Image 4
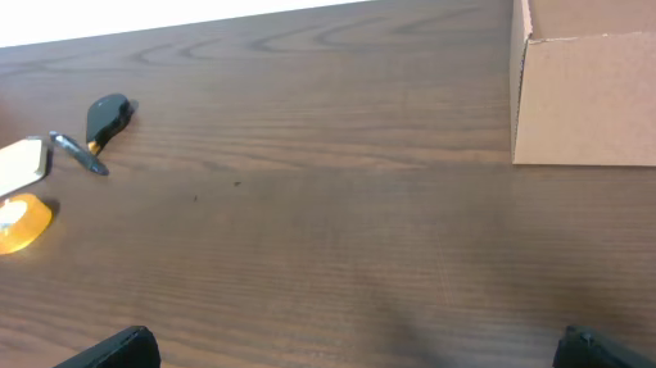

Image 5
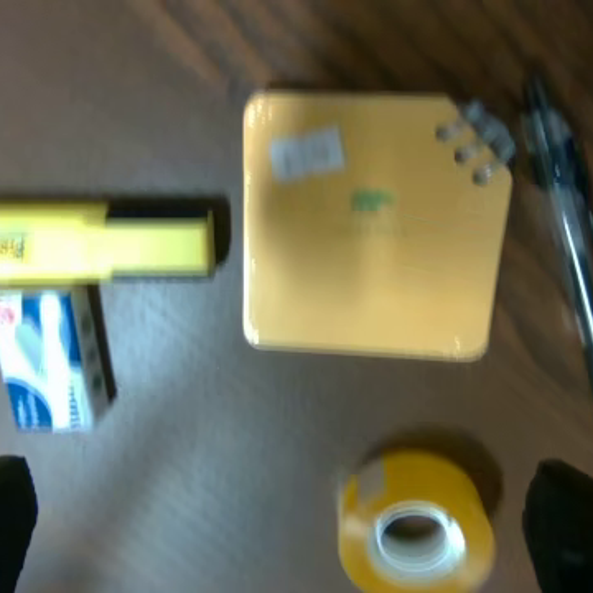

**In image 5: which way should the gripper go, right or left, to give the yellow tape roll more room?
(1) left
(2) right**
1

